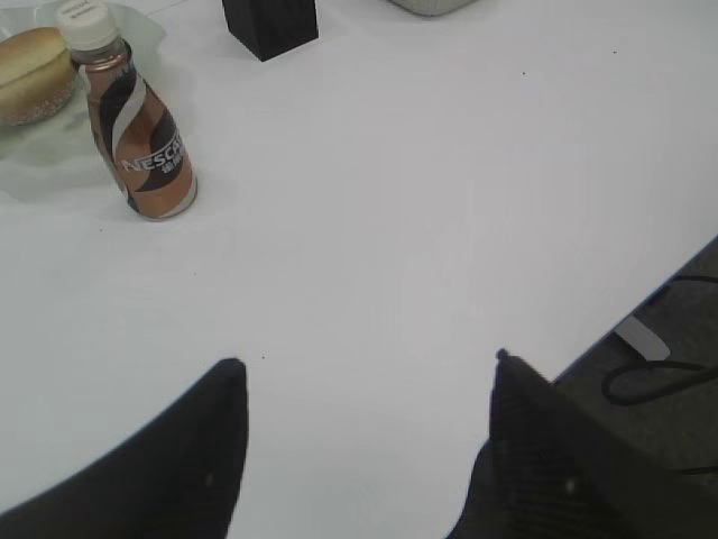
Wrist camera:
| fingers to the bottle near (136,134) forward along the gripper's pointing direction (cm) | 28.5 |
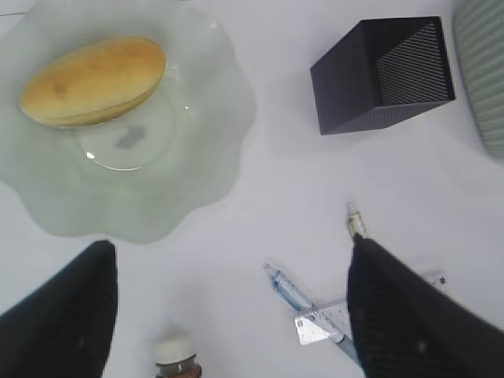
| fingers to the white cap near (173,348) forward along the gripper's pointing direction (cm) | 18.0 |
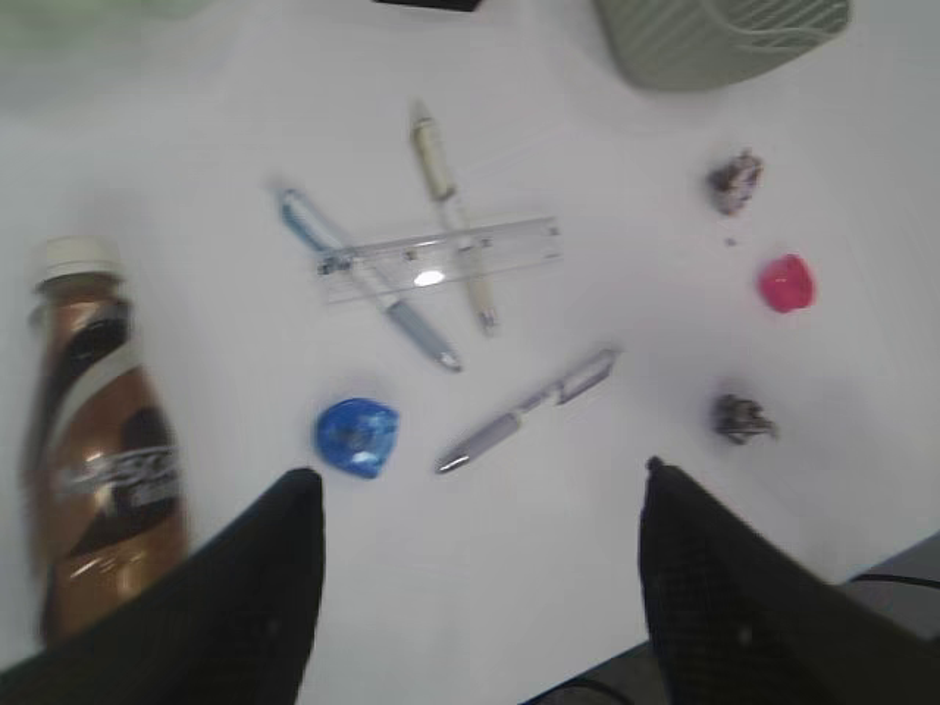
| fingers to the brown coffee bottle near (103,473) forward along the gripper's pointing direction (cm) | 13.8 |
